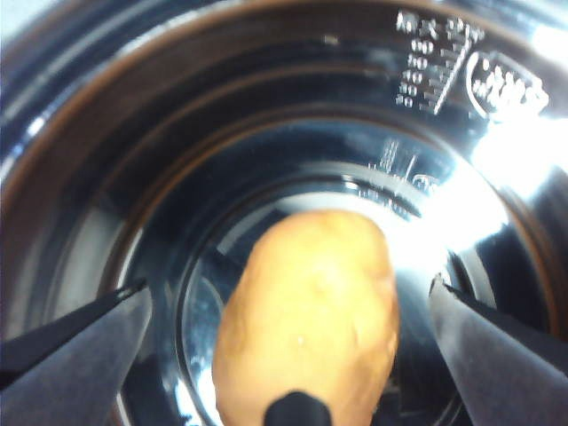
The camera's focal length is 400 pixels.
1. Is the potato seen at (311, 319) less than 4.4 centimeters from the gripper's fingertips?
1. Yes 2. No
1.
